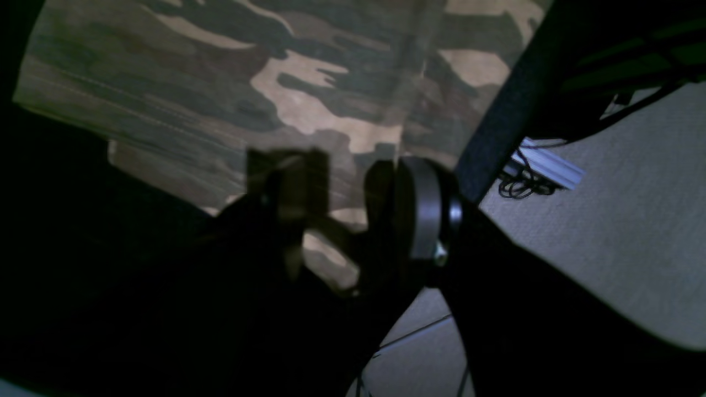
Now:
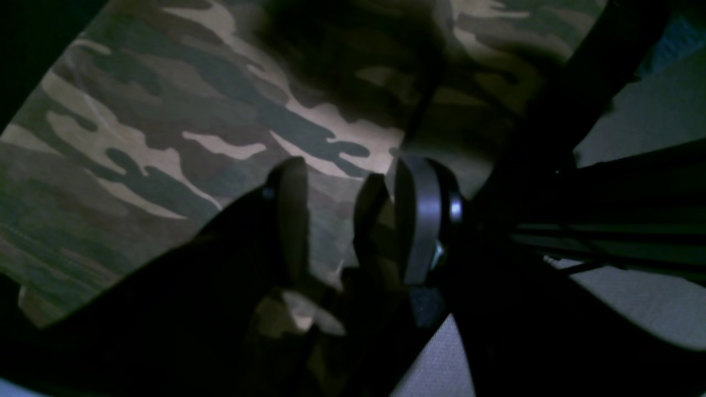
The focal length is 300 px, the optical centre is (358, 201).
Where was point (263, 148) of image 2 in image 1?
out of view
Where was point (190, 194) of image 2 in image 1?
[254, 19]
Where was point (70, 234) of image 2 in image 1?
[147, 78]
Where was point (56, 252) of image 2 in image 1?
[139, 99]
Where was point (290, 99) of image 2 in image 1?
out of view
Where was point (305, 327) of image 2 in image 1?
[393, 144]
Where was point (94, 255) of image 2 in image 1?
[175, 97]
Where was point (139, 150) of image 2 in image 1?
out of view
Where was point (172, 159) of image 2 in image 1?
out of view
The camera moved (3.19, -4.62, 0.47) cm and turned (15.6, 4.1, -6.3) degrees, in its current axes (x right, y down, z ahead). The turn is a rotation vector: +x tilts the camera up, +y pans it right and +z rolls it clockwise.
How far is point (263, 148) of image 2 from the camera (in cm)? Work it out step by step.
In image 1: out of view, so can't triangulate
Depth ~ 15.0 cm
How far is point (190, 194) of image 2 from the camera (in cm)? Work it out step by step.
In image 1: (254, 19)
Lens distortion: small
Corrected for the turn = (254, 19) rotated by (-15.6, -4.1, 6.3) degrees = (258, 104)
Parallax in y = 104 - 194 = -90 px
Pixels from centre = 104 - 201 = -97 px
Depth = (focal length * move down - pixels from centre * move ahead) / parallax = (300 * (-4.62) - (-97) * 0.47) / (-90) = (-1386 - (-45.59)) / (-90) = -1340.41 / (-90) = 14.9 cm
